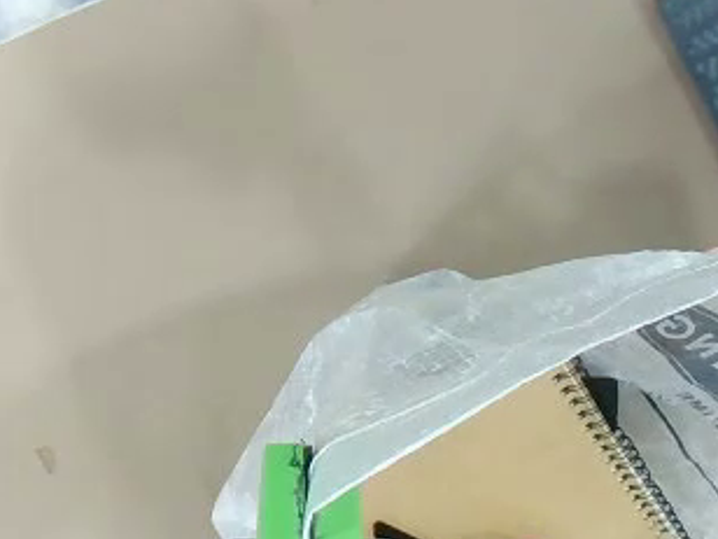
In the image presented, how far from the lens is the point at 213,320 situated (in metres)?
0.379

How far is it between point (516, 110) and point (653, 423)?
16.7cm

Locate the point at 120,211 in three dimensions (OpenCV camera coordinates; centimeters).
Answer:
(-10.7, -2.6, 36.8)

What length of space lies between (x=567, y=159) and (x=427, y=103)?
80mm

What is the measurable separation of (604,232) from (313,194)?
15.6cm

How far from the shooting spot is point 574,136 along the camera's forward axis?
0.425m

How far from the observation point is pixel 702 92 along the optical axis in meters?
0.446

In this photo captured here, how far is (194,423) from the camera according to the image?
1.242ft

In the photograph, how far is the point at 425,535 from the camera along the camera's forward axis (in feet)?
1.185

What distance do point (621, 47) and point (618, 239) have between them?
103 mm

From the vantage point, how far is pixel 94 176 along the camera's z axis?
1.195ft

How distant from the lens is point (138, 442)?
0.372 meters

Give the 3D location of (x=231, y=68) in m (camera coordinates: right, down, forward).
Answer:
(-0.058, -0.092, 0.379)

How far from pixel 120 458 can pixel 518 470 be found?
180mm

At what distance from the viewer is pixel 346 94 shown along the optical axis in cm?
39.2

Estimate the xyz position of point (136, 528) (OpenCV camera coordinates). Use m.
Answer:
(-0.102, 0.120, 0.370)

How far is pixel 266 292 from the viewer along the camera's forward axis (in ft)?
1.263

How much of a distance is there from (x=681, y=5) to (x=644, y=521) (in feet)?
0.884
